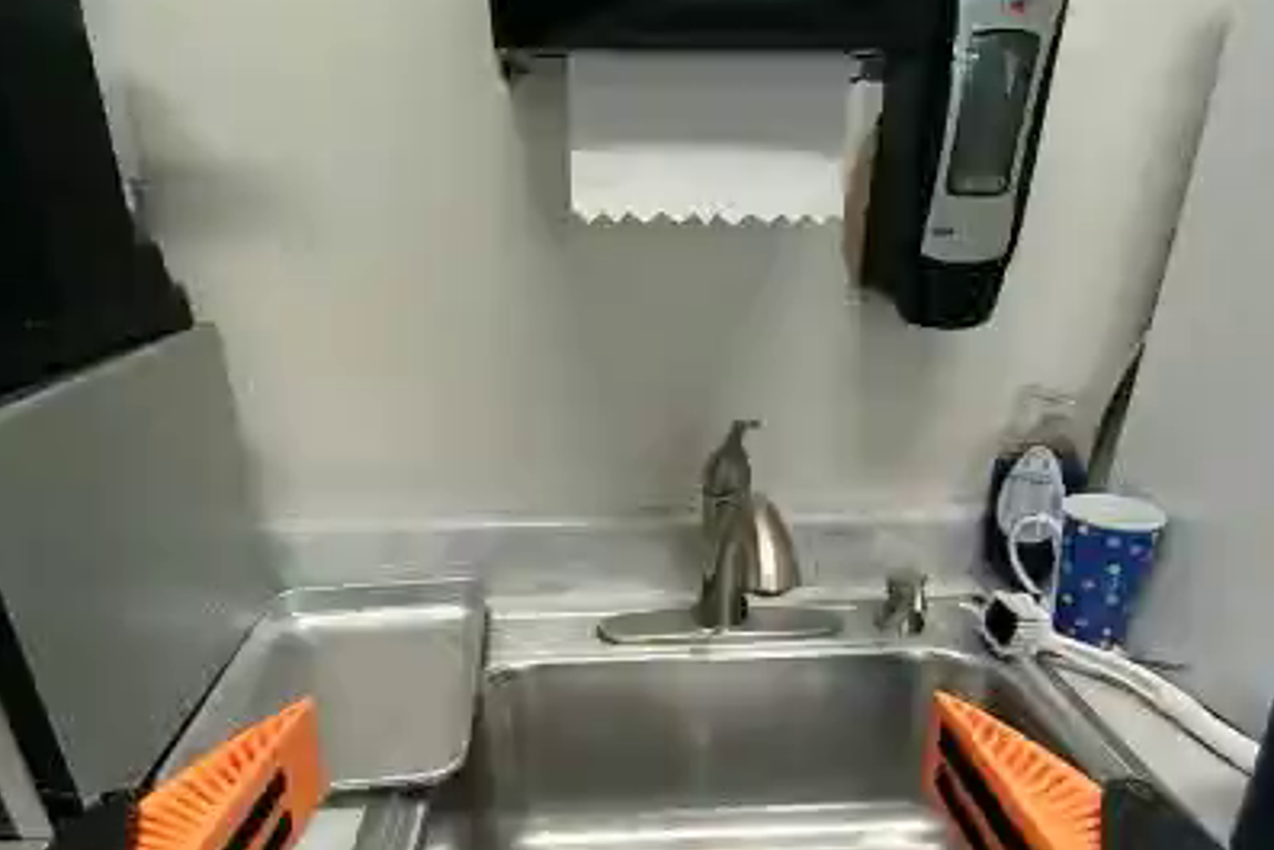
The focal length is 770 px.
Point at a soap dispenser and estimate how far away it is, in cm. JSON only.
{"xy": [986, 129], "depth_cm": 63.7}
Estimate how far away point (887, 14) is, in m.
0.49
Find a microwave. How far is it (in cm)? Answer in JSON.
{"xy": [113, 575], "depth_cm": 54.4}
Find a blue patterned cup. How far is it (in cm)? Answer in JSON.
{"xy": [1108, 569], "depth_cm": 72.9}
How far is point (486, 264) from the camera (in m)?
0.75
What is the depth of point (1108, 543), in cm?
71.8
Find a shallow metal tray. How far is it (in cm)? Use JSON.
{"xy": [380, 684], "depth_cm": 72.0}
